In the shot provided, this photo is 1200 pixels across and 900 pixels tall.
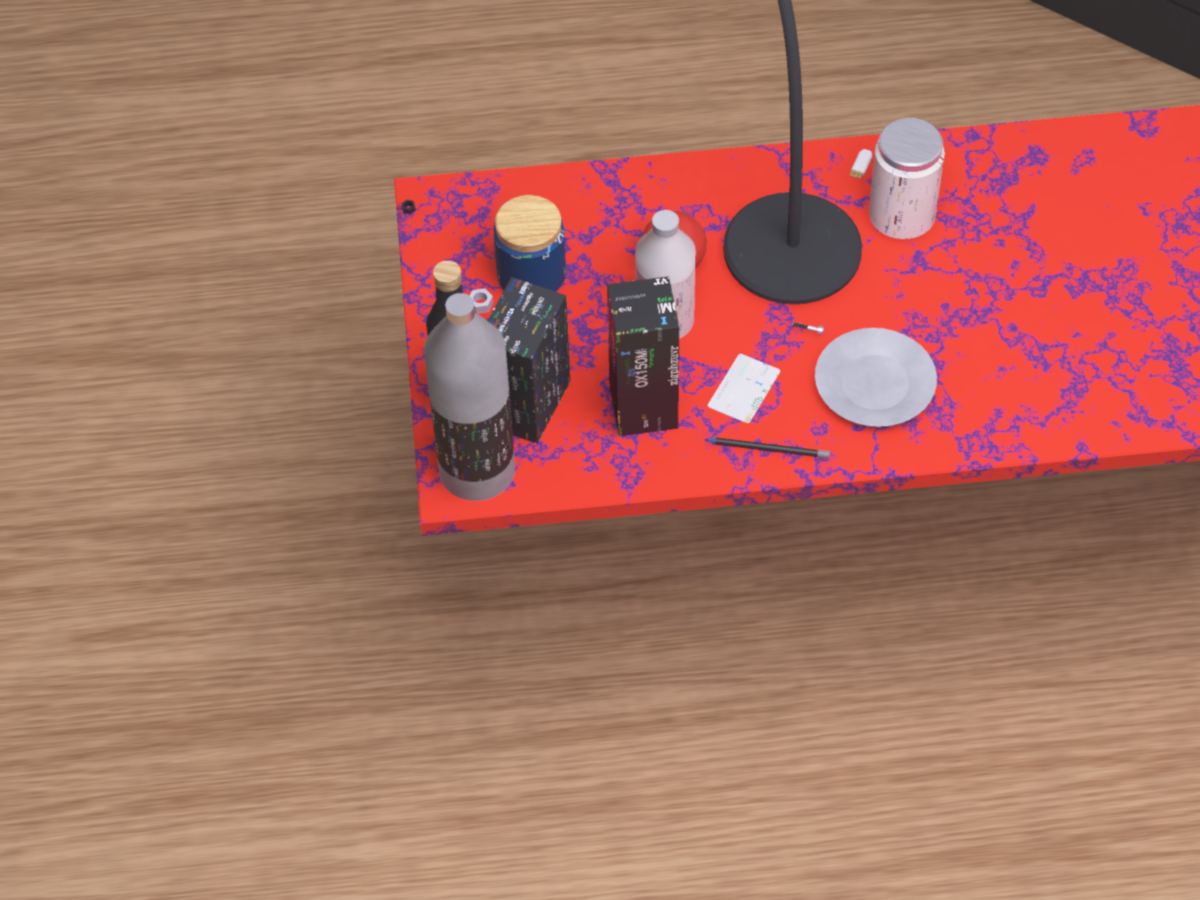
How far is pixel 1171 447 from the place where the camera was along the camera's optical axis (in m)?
2.944

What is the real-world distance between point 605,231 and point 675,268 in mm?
227

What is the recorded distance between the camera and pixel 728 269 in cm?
309.6

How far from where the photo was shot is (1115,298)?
3067 millimetres

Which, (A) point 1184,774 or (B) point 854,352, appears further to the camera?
(A) point 1184,774

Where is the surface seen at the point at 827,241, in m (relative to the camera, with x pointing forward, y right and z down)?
(3.101, 0.276, -0.253)

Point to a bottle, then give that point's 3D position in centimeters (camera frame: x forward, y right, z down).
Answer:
(470,402), at (276.0, -14.0, -5.1)

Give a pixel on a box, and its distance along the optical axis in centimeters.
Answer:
[643, 355], 284.2 centimeters

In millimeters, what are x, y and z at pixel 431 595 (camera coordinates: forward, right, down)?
(3582, -236, 204)

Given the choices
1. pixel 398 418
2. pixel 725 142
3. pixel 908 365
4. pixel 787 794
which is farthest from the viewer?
pixel 725 142

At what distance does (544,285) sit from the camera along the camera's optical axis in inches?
120.30

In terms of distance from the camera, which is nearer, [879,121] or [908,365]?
[908,365]

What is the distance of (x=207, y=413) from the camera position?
376.5 cm

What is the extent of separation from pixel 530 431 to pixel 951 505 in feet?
3.014

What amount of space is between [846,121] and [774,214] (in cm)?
98.0

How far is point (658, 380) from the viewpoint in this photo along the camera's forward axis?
2.886 metres

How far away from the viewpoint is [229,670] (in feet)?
11.550

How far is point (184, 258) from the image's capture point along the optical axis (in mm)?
3930

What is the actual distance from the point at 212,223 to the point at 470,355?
4.459ft
